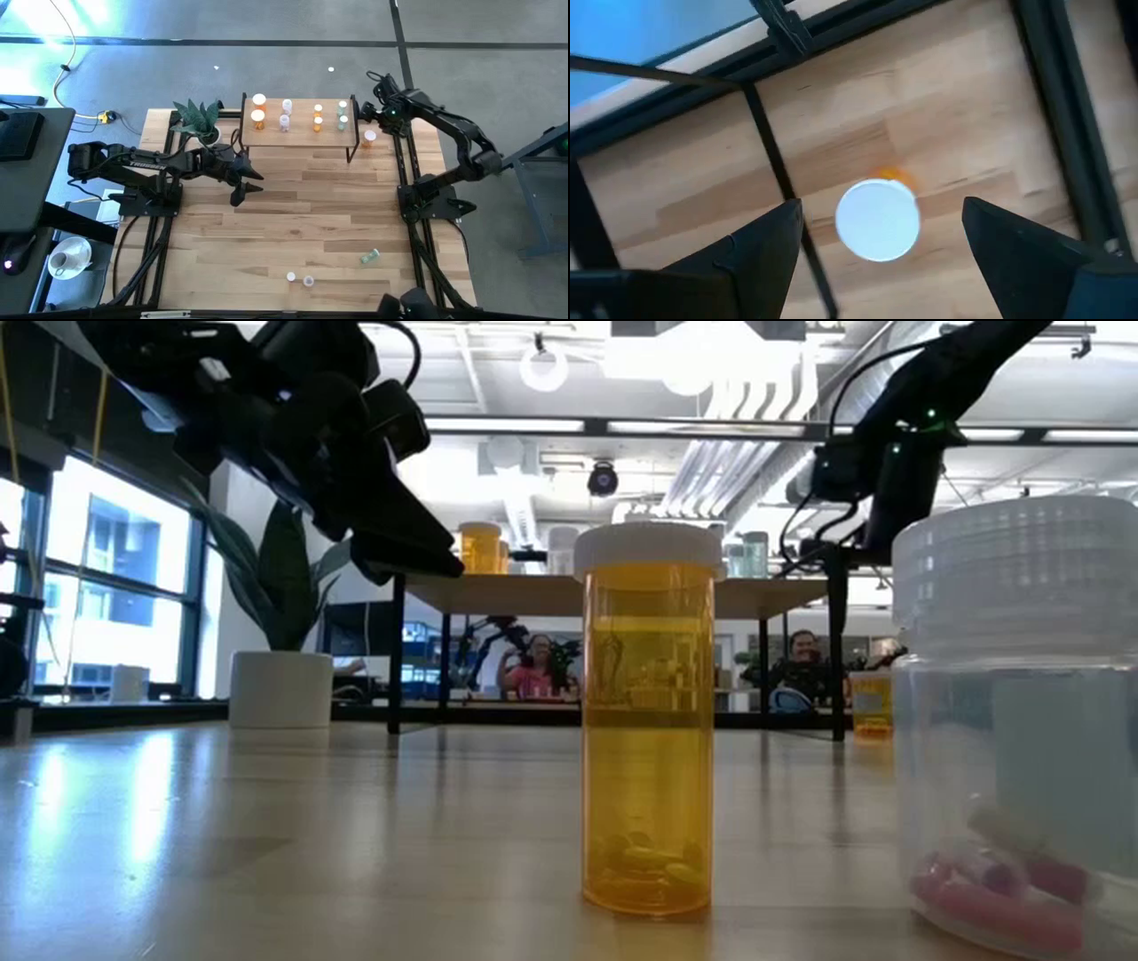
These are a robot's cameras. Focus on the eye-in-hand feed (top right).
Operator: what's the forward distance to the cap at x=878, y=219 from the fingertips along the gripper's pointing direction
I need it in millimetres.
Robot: Estimated 38mm.
